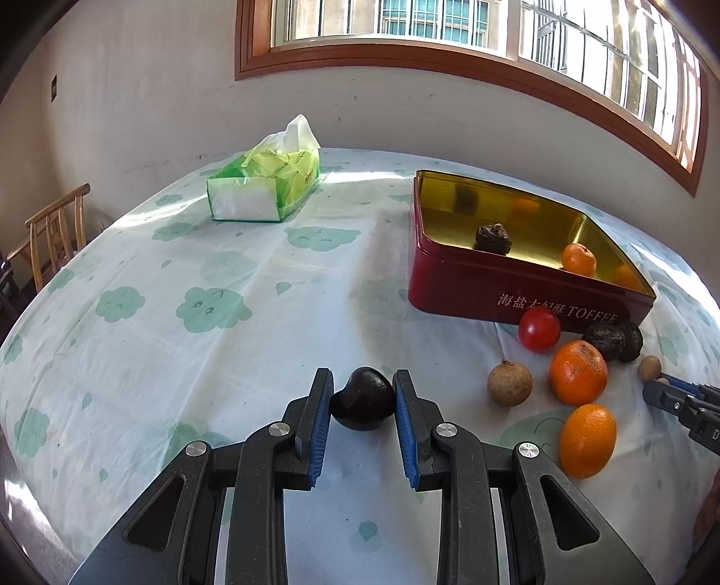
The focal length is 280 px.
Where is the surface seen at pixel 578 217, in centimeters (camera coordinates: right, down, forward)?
(28.0, -11.3, 26.2)

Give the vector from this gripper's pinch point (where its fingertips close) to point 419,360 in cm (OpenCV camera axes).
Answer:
(3.3, -0.3, 2.4)

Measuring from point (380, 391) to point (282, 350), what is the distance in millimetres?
71

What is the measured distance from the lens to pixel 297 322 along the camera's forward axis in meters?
0.171

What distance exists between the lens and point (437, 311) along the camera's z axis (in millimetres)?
182

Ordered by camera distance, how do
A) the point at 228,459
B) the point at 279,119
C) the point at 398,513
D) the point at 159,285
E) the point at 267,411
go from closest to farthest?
the point at 228,459 → the point at 398,513 → the point at 267,411 → the point at 159,285 → the point at 279,119

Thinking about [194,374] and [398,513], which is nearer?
[398,513]

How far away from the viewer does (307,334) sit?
0.540 ft

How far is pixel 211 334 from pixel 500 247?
9.83 inches

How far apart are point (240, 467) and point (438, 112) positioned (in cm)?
73.4

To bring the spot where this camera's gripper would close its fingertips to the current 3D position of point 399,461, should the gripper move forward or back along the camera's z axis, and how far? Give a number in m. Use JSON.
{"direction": "back", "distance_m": 0.021}

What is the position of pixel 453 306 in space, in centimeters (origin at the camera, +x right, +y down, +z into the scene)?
(6.1, 0.1, 17.6)

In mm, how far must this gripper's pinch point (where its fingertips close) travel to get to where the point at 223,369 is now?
79

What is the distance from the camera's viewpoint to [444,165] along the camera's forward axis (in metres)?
0.486

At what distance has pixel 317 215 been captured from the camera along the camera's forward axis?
0.282 meters

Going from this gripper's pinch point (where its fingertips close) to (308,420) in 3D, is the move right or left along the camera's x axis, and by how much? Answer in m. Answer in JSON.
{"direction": "left", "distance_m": 0.017}

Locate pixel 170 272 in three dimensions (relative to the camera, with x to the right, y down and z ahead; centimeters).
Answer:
(-17.1, -2.9, 20.5)

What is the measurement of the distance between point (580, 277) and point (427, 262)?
10.8 centimetres

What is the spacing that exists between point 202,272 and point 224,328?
0.077 metres

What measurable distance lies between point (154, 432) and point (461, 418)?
0.538 ft

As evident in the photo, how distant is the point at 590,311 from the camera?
6.16 inches

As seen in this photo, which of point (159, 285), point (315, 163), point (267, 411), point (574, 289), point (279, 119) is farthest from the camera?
point (279, 119)

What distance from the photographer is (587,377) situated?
0.368ft

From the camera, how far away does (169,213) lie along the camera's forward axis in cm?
30.4

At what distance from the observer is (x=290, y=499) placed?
0.310 ft

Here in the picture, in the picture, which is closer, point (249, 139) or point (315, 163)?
point (315, 163)
